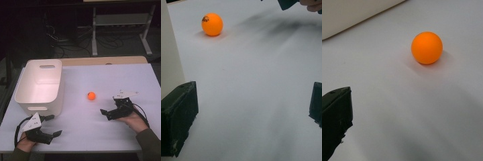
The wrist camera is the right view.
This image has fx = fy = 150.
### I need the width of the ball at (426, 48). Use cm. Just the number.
3.8

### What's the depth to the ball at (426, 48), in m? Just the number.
0.173

